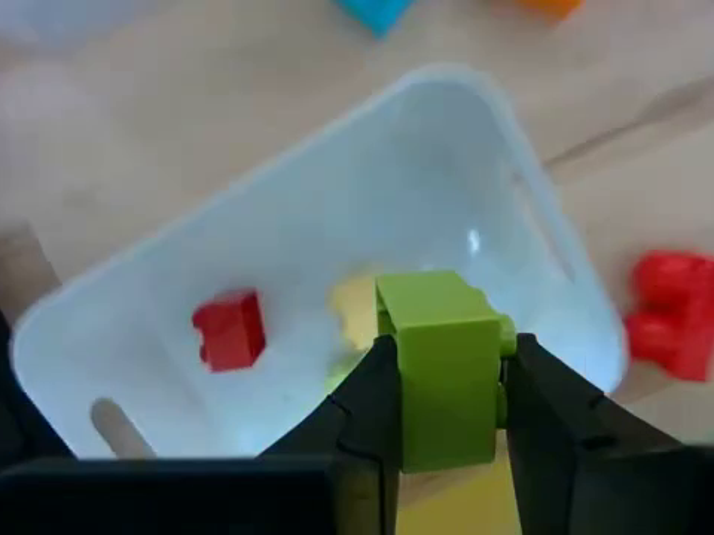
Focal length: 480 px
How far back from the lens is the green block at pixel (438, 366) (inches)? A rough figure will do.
4in
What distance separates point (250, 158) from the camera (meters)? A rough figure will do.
0.24m
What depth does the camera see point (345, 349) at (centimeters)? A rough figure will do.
25cm
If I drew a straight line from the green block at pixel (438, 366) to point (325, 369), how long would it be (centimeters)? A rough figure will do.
17cm
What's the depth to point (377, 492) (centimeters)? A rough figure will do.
7cm
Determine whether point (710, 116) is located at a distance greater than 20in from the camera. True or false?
False
